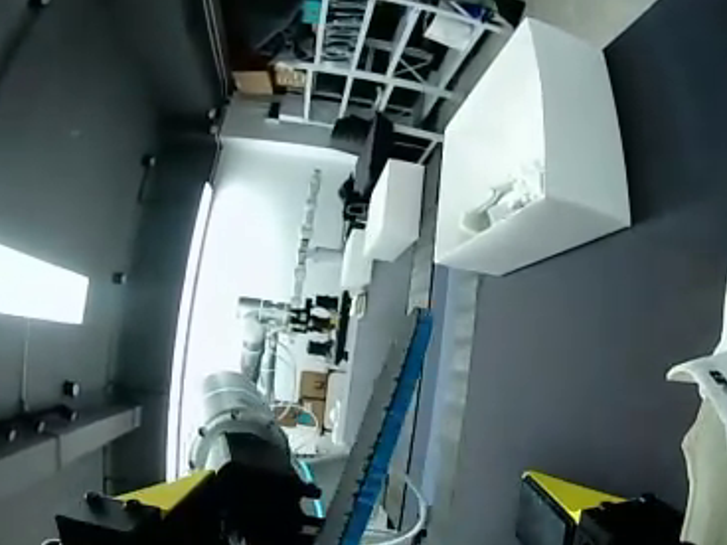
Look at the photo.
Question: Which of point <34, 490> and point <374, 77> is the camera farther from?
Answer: point <374, 77>

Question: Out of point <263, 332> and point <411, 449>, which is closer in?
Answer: point <411, 449>

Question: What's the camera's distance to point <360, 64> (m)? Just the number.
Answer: 3.94

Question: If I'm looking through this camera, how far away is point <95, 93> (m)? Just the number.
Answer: 3.05

